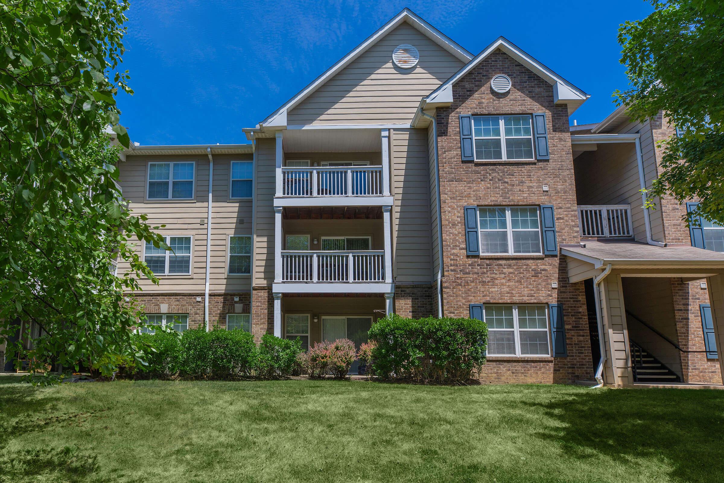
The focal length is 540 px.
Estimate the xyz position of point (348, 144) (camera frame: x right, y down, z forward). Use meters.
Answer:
(-0.47, -3.42, 18.81)

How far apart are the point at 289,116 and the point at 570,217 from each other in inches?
373

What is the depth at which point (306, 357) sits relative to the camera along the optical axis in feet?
48.5

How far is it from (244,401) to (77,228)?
21.1 ft

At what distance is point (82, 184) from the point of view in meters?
4.50

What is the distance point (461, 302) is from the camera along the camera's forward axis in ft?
50.2

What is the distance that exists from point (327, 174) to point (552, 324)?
8272 millimetres

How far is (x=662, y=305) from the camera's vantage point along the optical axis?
15.4 m

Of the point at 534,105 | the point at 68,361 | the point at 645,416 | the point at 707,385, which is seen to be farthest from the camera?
the point at 534,105

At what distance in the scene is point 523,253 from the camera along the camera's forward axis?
15492 millimetres

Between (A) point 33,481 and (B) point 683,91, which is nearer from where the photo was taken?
(A) point 33,481

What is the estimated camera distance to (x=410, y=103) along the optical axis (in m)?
18.0

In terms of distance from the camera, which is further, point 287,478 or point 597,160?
point 597,160

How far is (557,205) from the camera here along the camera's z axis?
1564 cm

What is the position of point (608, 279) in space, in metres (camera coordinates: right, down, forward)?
(6.35, 0.98, 13.79)

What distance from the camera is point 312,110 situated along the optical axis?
18.0m

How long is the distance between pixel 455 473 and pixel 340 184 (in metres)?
11.5

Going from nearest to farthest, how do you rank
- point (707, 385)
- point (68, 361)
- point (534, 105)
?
point (68, 361) < point (707, 385) < point (534, 105)

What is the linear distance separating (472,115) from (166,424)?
12.0 m

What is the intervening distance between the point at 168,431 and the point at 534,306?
34.2 feet

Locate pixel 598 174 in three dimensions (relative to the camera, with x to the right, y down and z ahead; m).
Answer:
(8.25, -2.35, 18.64)

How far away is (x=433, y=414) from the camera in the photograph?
9.63m

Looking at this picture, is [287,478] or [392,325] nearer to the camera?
[287,478]
